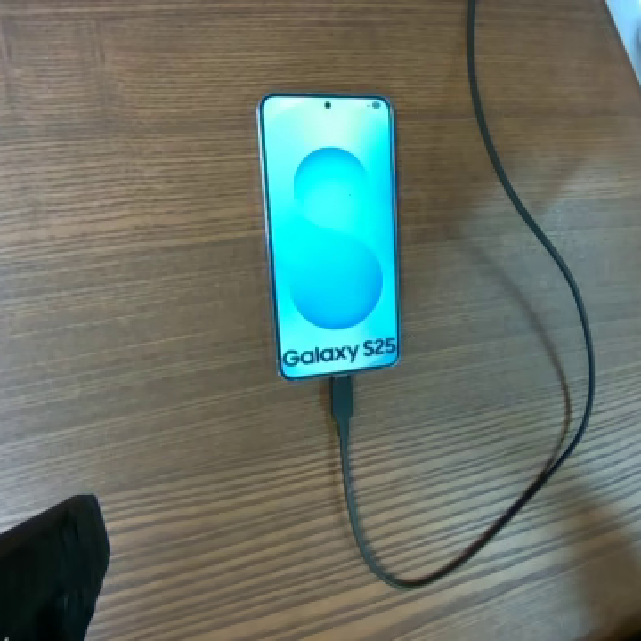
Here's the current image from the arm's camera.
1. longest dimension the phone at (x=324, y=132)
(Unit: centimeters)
14.4 cm
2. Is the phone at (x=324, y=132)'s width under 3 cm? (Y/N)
N
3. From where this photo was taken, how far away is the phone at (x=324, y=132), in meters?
0.293 m
